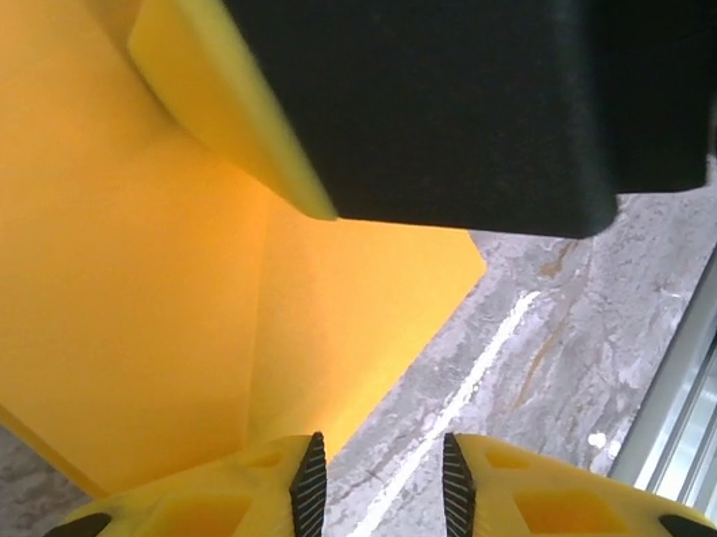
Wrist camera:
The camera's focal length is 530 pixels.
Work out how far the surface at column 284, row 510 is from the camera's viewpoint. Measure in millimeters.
64

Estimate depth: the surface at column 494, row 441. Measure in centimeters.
8.3

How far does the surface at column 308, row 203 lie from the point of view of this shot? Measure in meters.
0.068

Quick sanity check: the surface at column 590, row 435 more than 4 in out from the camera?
Yes.

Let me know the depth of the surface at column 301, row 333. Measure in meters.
0.108

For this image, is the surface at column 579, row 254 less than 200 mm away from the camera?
Yes.

